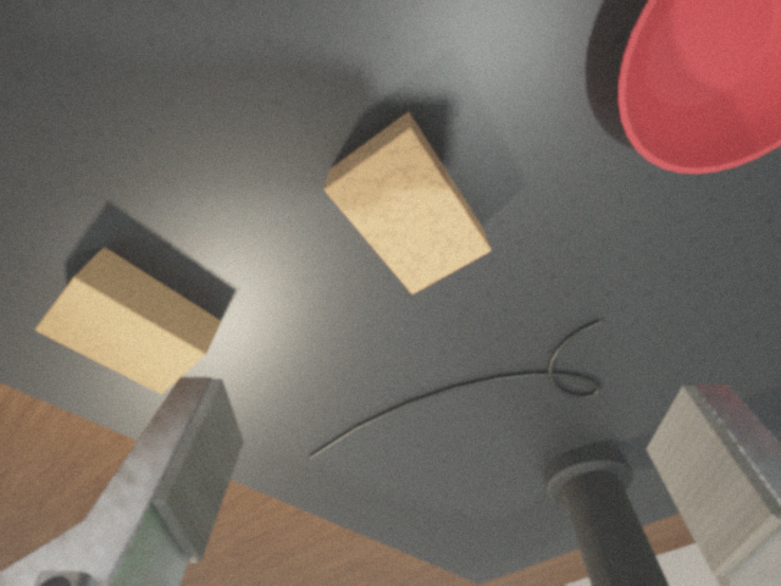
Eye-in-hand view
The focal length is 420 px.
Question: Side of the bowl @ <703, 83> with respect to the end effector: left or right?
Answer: I'm going with right.

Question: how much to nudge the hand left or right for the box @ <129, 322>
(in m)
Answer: 0.191 metres left.

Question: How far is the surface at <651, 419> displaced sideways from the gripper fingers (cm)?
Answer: About 23.8 centimetres right, I think.

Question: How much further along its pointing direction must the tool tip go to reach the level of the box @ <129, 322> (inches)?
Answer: The box @ <129, 322>: 6.1 inches.

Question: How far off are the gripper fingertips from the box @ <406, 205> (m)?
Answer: About 0.167 metres from the box @ <406, 205>.

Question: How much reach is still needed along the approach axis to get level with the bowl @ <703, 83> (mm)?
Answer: That'd be 197 millimetres.

